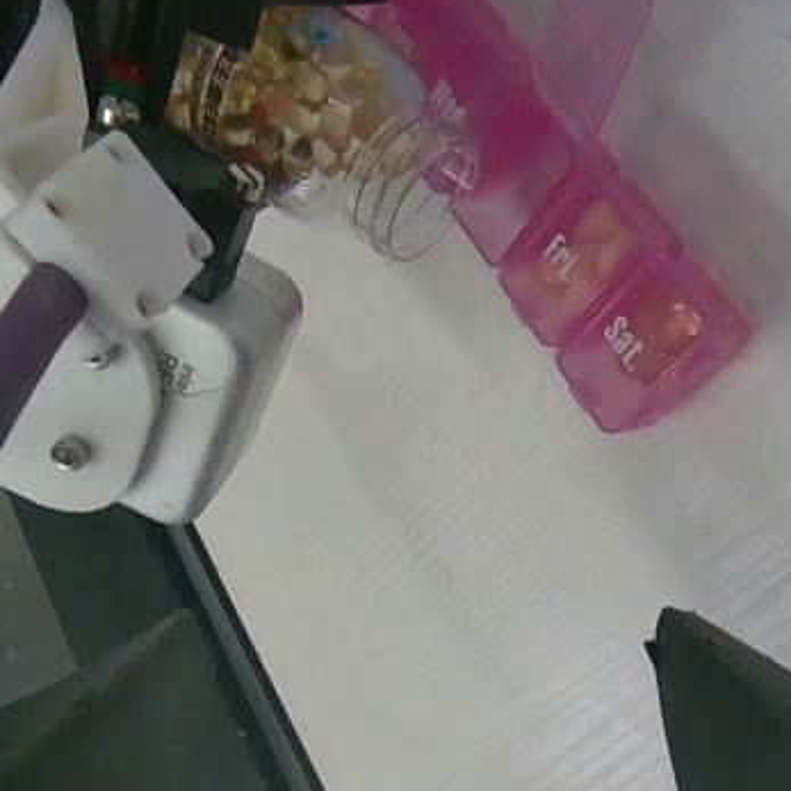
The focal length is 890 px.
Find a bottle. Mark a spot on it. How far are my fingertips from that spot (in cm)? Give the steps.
Where the fingertips would meet: pixel (432, 634), depth ≈ 14.9 cm
Bottle: pixel (317, 108), depth ≈ 21.4 cm
Ahead = object depth − fingertip depth = 21.4 − 14.9 = 6.5 cm
Right of the fingertips ≈ -2.8 cm
Down from the fingertips ≈ -11.9 cm
Total distance = √(ahead² + right² + down²) = √(6.5² + (-2.8)² + (-11.9)²) = 13.8 cm
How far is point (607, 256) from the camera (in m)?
0.212
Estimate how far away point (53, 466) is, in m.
0.135
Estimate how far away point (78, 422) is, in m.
0.129
